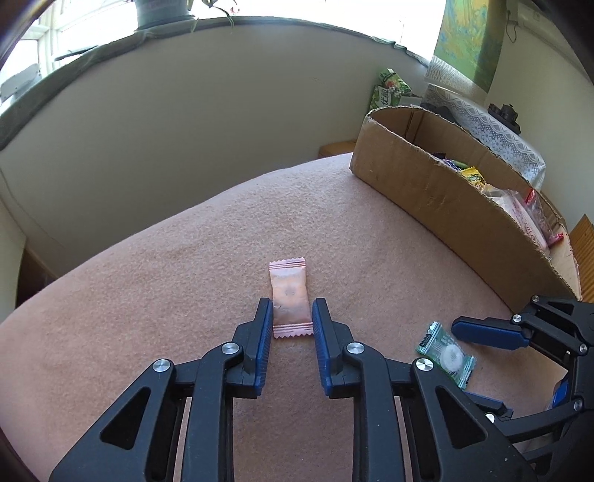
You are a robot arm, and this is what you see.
1. Would the pink candy wrapper @ 289,297 be more than 30 centimeters from the camera in this shot? Return a boolean.
False
2. Would the pink blanket @ 149,260 be more than 30 centimeters from the camera in this shot? Return a boolean.
False
3. Would pixel 229,387 be more than 4.1 centimeters from the camera in this shot? Return a boolean.
True
4. Would pixel 197,317 be more than 6 centimeters from the camera in this shot? Return a boolean.
True
5. Would pixel 315,260 be more than 37 centimeters from the camera in this shot? Return a boolean.
False
6. Would pixel 211,196 be more than 100 centimeters from the camera in this shot? Return a boolean.
False
7. Are the camera and pixel 195,171 separated by more than 87 centimeters? Return a boolean.
False
